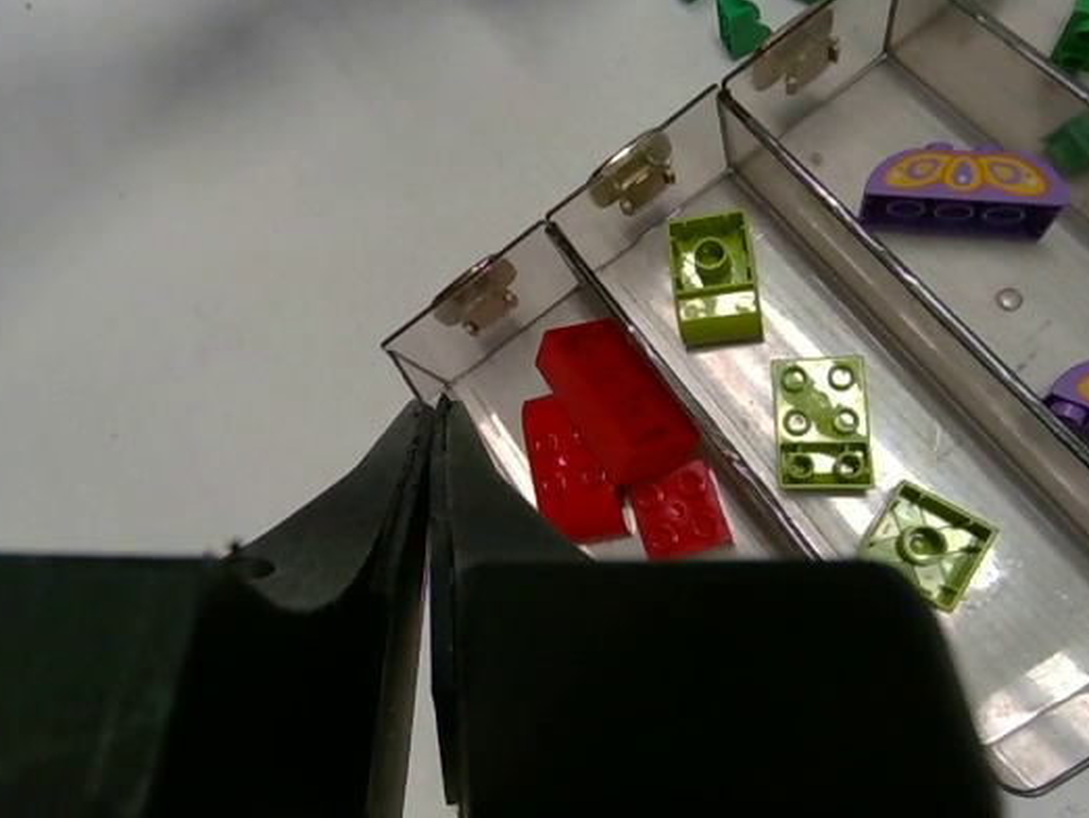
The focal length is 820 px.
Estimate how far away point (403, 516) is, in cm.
10.1
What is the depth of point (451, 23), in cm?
43.0
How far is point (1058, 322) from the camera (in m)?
0.293
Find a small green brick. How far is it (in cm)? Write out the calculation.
Position in the image: (712, 263)
Opposite edges: (706, 217), (721, 343)
Size in the image = sqrt((721 - 706)^2 + (343 - 217)^2) = 127 px
Actual size: about 5.1 cm
Distance = focal length * actual size / size in the image = 820 * 5.1 / 127 = 32.9 cm
